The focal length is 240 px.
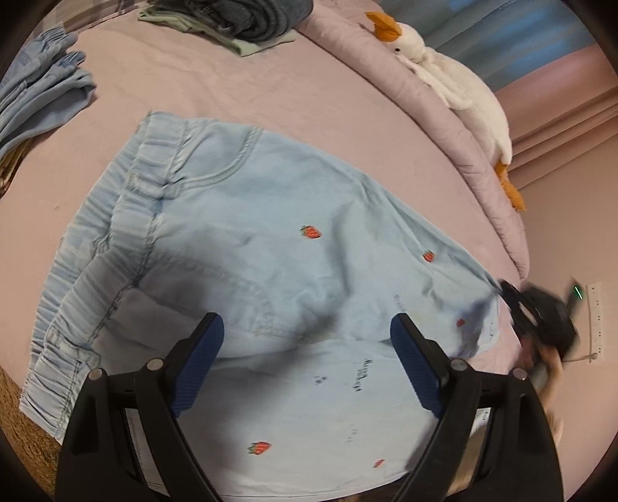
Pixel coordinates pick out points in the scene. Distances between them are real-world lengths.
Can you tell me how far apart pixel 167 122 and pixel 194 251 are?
0.088 metres

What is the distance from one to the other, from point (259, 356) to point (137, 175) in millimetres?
139

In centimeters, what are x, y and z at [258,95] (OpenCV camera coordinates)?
(-5.8, -17.6, 21.9)

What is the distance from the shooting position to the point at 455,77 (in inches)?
18.31

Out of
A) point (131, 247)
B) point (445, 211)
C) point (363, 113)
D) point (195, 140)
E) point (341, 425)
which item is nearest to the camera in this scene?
point (131, 247)

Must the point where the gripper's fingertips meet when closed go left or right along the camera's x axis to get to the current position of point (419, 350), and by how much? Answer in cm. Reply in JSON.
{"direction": "right", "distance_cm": 4.2}

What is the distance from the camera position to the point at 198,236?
13.1 centimetres

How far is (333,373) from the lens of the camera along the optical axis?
17.1 centimetres

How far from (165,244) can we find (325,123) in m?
0.234

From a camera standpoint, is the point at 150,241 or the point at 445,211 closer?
the point at 150,241

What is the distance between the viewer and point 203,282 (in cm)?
12.6

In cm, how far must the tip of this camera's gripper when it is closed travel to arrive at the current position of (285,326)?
2.6

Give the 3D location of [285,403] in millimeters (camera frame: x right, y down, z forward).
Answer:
(-18, 108, 143)

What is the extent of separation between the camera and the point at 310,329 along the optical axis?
154 millimetres

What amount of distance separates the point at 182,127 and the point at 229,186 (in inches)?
2.20

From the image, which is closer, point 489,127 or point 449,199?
point 449,199

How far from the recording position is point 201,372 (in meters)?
0.078

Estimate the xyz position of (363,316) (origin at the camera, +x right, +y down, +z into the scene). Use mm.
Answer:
(39, 48, 169)

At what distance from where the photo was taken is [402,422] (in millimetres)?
194

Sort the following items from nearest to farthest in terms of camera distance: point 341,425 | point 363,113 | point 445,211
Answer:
point 341,425 < point 363,113 < point 445,211

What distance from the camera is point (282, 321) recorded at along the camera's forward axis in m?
0.146

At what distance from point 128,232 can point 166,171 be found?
46 millimetres

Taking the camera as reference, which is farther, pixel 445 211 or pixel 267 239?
pixel 445 211

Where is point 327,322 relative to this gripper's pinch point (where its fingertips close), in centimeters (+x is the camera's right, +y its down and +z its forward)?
(1.2, 1.3, 2.7)

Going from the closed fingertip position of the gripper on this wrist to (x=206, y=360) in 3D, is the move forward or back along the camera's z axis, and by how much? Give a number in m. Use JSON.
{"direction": "back", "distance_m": 0.046}

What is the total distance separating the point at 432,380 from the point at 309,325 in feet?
0.325

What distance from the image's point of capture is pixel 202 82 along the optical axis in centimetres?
18.3
